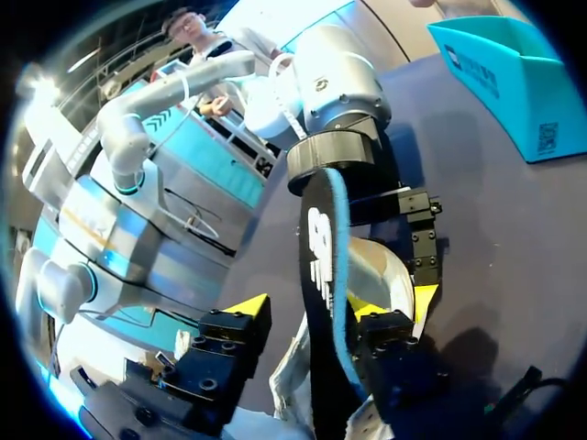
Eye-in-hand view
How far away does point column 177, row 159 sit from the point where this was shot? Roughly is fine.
Looks like 1839 mm.
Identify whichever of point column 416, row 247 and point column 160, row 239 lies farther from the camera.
Point column 160, row 239 is the more distant one.
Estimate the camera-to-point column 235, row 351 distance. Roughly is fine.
64 mm.
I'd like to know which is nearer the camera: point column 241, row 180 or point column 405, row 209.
Point column 405, row 209, I think.
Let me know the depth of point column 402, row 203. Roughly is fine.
I'd estimate 135 mm.
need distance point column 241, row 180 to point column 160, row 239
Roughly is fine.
Roughly 2051 mm.
